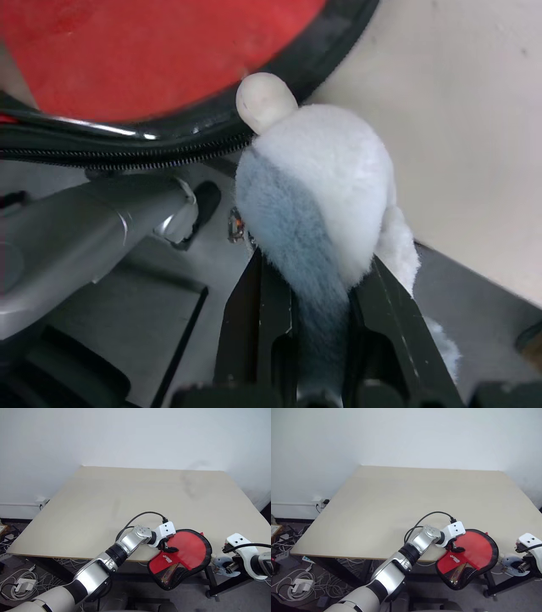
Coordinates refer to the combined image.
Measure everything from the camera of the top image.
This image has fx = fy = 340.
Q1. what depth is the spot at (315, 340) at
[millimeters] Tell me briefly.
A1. Approximately 67 mm.

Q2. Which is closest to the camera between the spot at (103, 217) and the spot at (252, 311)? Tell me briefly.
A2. The spot at (252, 311) is closest.

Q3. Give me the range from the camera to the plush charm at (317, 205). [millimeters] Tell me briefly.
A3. Somewhere near 66 mm.

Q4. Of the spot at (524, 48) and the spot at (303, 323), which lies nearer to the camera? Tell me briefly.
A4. The spot at (303, 323) sits closer.

